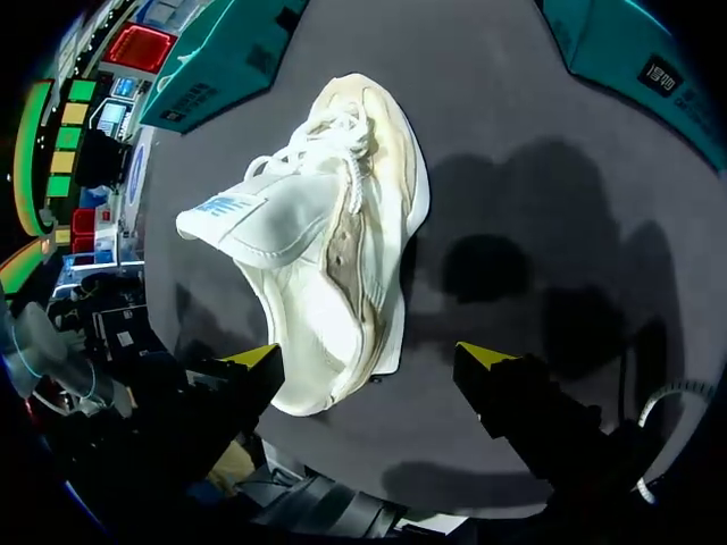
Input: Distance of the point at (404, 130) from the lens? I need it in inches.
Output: 6.6
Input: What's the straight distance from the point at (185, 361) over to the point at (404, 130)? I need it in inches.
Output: 26.4
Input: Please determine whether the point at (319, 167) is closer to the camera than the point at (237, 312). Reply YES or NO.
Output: YES.
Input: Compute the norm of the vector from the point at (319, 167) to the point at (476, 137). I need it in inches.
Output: 5.7
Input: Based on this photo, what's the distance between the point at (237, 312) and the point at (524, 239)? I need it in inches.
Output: 14.6
